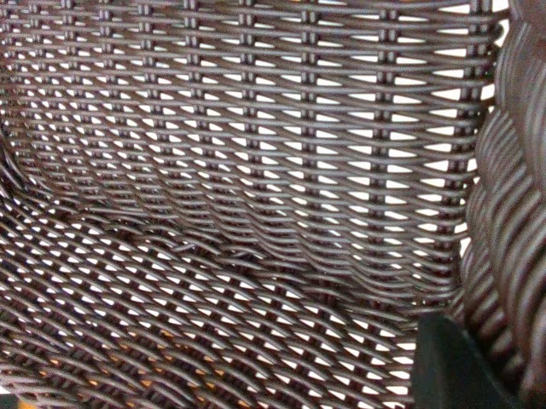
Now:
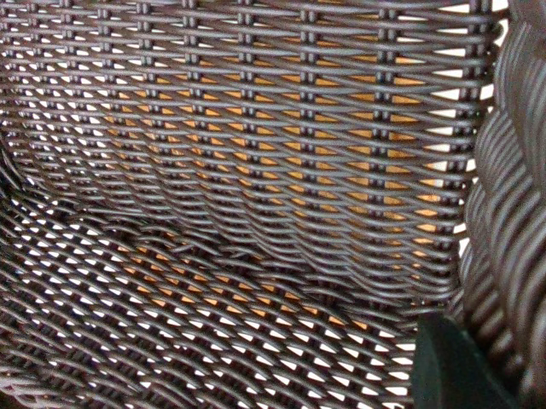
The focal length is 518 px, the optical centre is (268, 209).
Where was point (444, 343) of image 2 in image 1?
on the gripper
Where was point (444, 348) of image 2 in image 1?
on the gripper
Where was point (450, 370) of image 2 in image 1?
on the gripper
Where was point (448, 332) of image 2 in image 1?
on the gripper
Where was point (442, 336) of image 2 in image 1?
on the gripper
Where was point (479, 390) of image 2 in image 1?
on the gripper
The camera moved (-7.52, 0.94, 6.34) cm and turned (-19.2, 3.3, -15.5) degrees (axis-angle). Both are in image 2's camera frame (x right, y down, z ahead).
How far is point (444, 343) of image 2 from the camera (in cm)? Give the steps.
In image 1: it moves with the camera, so can't triangulate
Depth ≈ 10.6 cm
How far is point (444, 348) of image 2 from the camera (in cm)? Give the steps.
In image 1: it moves with the camera, so can't triangulate
Depth ≈ 10.4 cm
